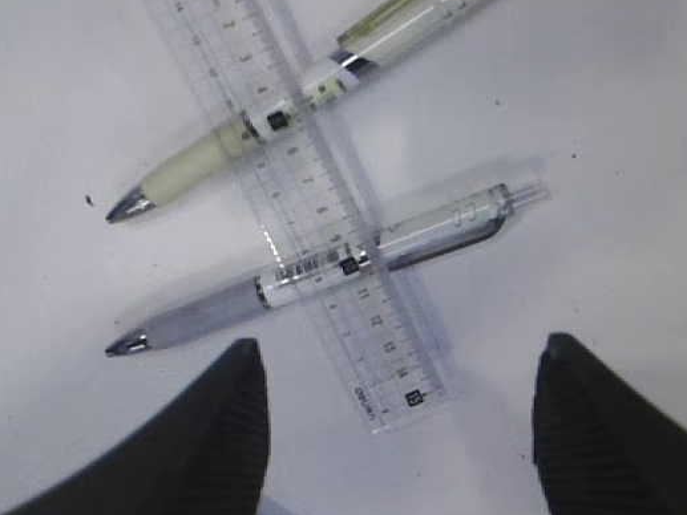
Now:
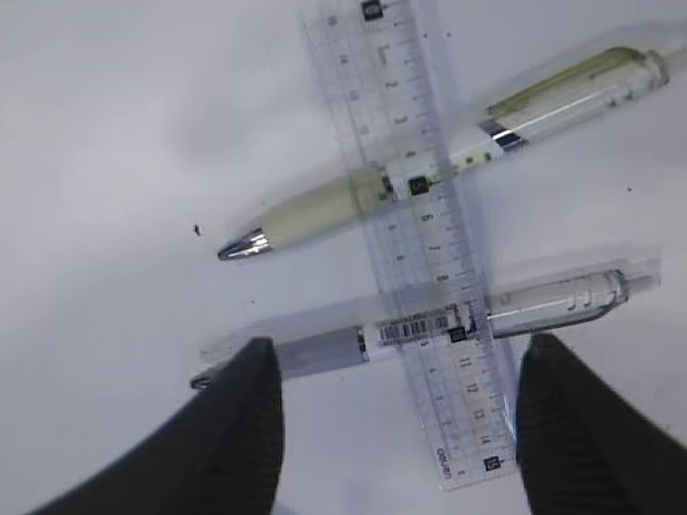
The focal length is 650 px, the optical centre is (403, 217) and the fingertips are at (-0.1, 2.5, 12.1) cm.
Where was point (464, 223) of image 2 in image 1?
[331, 153]
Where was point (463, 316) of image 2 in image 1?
[351, 247]
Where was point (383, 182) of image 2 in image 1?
[244, 123]
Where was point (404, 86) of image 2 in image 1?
[241, 25]
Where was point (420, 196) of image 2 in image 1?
[281, 131]
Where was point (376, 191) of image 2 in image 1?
[238, 132]
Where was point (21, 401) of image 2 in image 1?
out of view
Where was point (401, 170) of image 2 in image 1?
[258, 108]
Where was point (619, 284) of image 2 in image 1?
[503, 196]
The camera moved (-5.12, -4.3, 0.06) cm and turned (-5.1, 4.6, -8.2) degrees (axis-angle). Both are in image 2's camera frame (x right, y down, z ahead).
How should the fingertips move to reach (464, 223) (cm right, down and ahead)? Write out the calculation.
Match in image 1: (331, 153)
Lens distortion: small
Without the rotation = (331, 153) rotated by (5.1, -4.6, 8.2) degrees = (291, 79)
Disparity in x = 291 − 464 = -173 px
Pixels from centre = 291 − 403 = -112 px
Depth = (focal length × move right − pixels from centre × move ahead) / disparity = (650 × (-5.12) − (-112) × 0.06) / (-173) = (-3328 − (-6.72)) / (-173) = -3321.28 / (-173) = 19.2 cm
Right of the camera = (x − centre x) × depth / focal length = (464 − 403) × 19.2 / 650 = 1.8 cm
Down from the camera = (y − centre y) × depth / focal length = (223 − 217) × 19.2 / 650 = 0.2 cm
Offset = (right, down, depth) − fingertips = (1.8, 0.2, 19.2) − (-0.1, 2.5, 12.1) = (1.9, -2.3, 7.1) cm
Would closing now pinch that exact spot? no
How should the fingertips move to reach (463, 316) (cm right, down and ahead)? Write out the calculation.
Match in image 1: (351, 247)
Lens distortion: small
Without the rotation = (351, 247) rotated by (5.1, -4.6, 8.2) degrees = (298, 178)
Disparity in x = 298 − 463 = -165 px
Pixels from centre = 298 − 403 = -105 px
Depth = (focal length × move right − pixels from centre × move ahead) / disparity = (650 × (-5.12) − (-105) × 0.06) / (-165) = (-3328 − (-6.3)) / (-165) = -3321.7 / (-165) = 20.1 cm
Right of the camera = (x − centre x) × depth / focal length = (463 − 403) × 20.1 / 650 = 1.9 cm
Down from the camera = (y − centre y) × depth / focal length = (316 − 217) × 20.1 / 650 = 3.1 cm
Offset = (right, down, depth) − fingertips = (1.9, 3.1, 20.1) − (-0.1, 2.5, 12.1) = (2.0, 0.6, 8.0) cm
Would closing now pinch that exact spot? no
